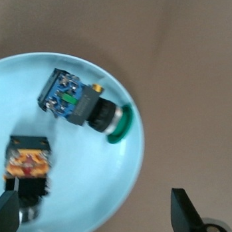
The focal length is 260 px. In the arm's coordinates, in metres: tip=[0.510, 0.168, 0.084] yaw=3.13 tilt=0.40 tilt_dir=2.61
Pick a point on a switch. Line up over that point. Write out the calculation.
Switch: pixel (28, 166)
Going straight down, the gripper lands at: (69, 140)
Gap right in the image ~ -0.038 m
Gap up in the image ~ -0.003 m
Image right, in the arm's axes = (cos(yaw), sin(yaw)) = (cos(3.13), sin(3.13)) = (-1.000, 0.012)
Image up, in the arm's axes = (-sin(yaw), cos(yaw)) = (-0.012, -1.000)
Move = gap right * image right + gap up * image up = -0.038 * (-1.000, 0.012) + (-0.003) * (-0.012, -1.000) = (0.038, 0.003) m
Target = tip + move = (0.510, 0.168) + (0.038, 0.003) = (0.548, 0.171) m
Length of the move = sqrt(0.038**2 + 0.003**2) = 0.038 m
Lined up to begin with (within 0.02 m)? 0.038 >= 0.02, so no
